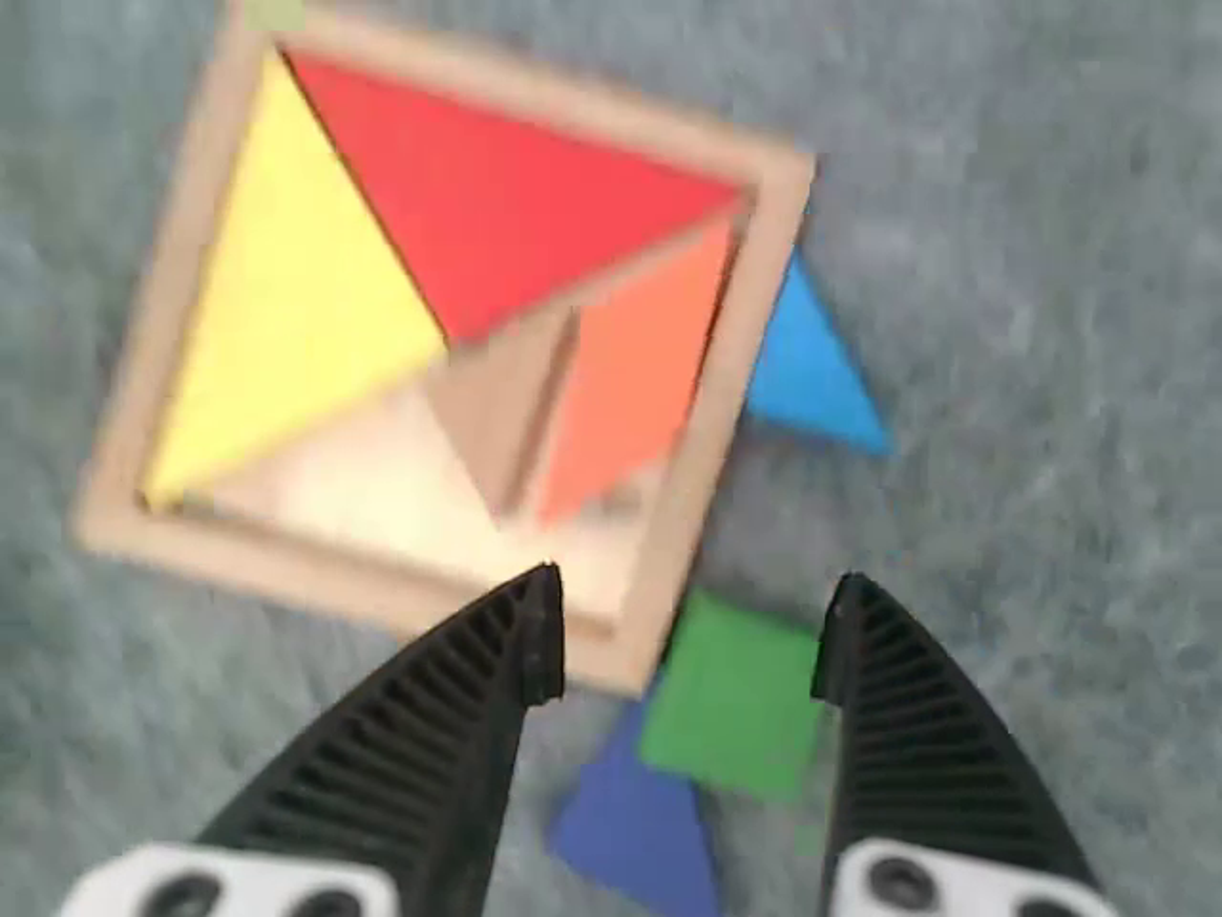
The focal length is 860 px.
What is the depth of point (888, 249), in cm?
19.7
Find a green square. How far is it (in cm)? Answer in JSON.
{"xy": [736, 694], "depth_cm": 19.0}
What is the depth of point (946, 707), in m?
0.098
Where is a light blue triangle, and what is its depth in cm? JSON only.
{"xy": [812, 373], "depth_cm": 19.2}
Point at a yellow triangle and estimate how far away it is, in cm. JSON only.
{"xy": [289, 308], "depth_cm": 19.1}
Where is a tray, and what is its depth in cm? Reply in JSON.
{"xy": [755, 325], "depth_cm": 19.1}
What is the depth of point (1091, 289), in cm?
19.8
